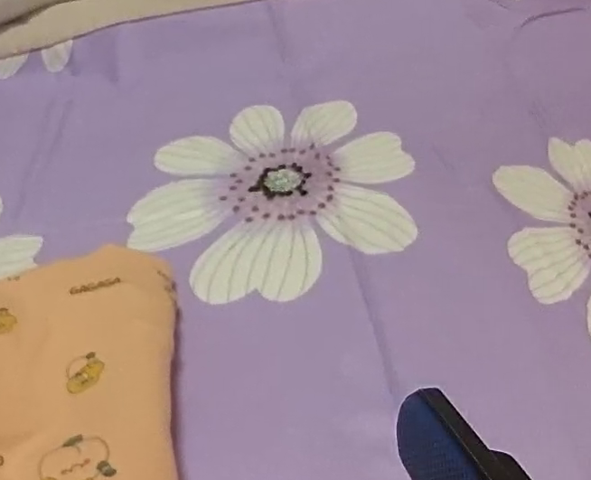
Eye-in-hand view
distance from camera to the spot at pixel (114, 89) = 57.7 cm
true distance the spot at pixel (275, 282) to the spot at pixel (202, 191) = 11.9 cm
depth of the spot at pixel (60, 109) = 55.2 cm
the spot at pixel (275, 282)/the spot at pixel (126, 402) closer to camera = The spot at pixel (126, 402)
the spot at pixel (275, 436)/the spot at pixel (544, 330) closer to camera = The spot at pixel (275, 436)
camera depth of the spot at pixel (202, 191) = 45.1 cm
